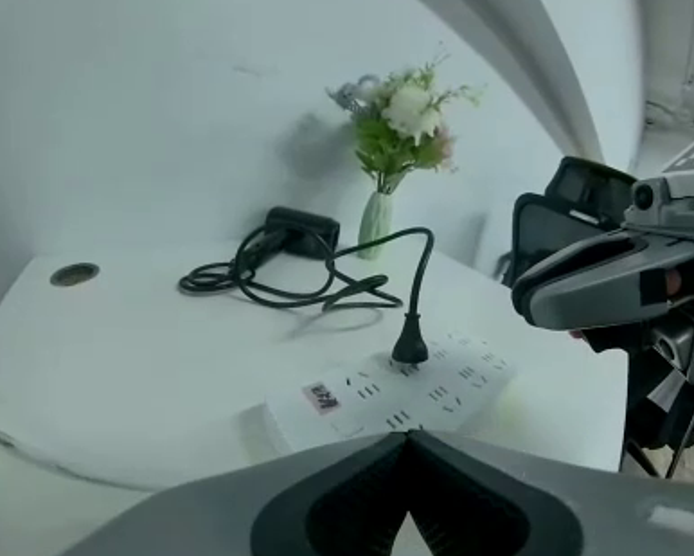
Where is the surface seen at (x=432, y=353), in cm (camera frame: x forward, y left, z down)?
(22.8, -7.5, 6.8)

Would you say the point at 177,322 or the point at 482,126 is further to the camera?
the point at 482,126

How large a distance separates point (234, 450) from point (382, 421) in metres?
0.10

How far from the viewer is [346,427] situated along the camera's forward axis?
151mm

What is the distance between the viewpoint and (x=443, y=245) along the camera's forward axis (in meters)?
0.88

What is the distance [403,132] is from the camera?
37.3cm

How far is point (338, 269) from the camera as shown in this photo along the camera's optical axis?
460 millimetres

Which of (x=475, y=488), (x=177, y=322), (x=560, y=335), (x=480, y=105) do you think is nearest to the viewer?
(x=475, y=488)

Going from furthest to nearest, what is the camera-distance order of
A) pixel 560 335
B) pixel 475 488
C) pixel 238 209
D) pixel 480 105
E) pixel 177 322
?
pixel 480 105
pixel 238 209
pixel 560 335
pixel 177 322
pixel 475 488

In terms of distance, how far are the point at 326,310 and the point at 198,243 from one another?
285 millimetres

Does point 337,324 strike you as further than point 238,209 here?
No

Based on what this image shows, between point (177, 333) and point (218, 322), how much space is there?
4.2cm

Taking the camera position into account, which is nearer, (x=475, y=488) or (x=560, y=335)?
(x=475, y=488)

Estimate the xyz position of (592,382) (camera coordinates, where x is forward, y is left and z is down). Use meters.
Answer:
(0.247, -0.312, 0.138)

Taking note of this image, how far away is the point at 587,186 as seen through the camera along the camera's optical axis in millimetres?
634

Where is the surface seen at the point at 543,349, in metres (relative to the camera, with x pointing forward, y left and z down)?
(0.311, -0.275, 0.103)

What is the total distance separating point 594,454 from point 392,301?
11.88 inches

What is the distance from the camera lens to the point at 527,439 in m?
0.17

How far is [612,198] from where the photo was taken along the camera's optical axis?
0.57m

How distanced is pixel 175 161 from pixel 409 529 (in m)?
0.53

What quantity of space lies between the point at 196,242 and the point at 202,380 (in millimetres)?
330

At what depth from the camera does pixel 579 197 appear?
0.66m

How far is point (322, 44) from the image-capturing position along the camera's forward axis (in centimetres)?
42.5
